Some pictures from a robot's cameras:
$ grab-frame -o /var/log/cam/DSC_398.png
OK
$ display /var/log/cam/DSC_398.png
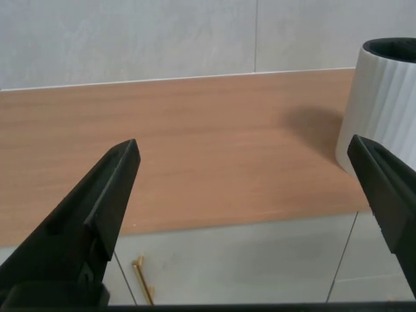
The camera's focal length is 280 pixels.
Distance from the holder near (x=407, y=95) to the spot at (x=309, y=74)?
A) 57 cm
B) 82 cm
A)
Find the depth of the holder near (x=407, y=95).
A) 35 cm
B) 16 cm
A)
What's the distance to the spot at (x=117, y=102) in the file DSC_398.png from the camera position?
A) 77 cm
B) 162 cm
A)
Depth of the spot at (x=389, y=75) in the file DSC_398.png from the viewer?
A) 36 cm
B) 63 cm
A)
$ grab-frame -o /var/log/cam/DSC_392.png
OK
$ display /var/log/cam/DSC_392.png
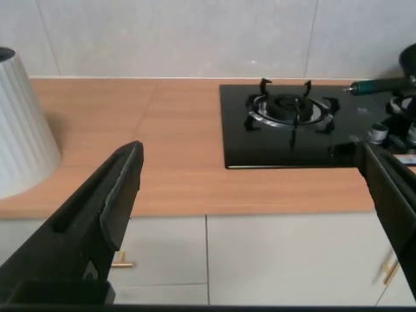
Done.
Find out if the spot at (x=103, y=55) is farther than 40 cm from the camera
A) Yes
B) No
A)
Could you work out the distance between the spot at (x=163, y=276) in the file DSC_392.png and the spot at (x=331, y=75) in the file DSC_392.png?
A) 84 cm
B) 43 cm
A)
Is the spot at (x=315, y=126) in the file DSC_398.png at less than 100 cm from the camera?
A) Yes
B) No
A)
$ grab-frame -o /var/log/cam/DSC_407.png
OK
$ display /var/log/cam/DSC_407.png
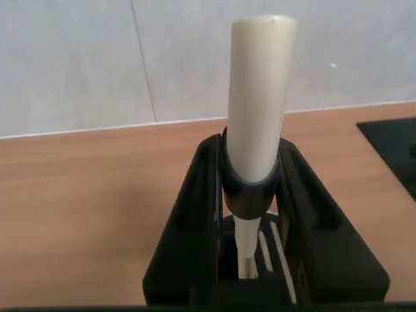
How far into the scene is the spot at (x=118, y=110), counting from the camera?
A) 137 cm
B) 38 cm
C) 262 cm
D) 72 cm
D)
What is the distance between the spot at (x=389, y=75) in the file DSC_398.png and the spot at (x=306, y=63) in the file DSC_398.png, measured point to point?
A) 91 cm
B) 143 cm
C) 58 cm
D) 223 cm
C)
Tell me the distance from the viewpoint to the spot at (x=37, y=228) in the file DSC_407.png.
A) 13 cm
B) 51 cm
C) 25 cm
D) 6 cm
B)
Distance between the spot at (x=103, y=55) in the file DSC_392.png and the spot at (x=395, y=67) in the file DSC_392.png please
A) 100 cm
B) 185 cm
A)
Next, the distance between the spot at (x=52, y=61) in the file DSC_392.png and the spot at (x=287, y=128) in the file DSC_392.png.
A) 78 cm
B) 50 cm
A)
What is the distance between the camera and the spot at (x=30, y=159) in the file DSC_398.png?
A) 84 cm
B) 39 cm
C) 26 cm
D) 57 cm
D)
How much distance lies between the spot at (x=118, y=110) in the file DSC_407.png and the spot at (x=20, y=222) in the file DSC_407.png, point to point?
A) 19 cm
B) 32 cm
B)
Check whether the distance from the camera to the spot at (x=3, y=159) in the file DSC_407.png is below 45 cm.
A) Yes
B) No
B)
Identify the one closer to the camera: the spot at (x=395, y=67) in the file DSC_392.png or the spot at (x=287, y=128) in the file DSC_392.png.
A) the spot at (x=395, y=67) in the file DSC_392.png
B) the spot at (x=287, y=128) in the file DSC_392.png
B)
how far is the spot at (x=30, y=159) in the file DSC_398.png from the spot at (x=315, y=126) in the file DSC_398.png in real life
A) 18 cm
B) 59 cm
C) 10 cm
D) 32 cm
B)
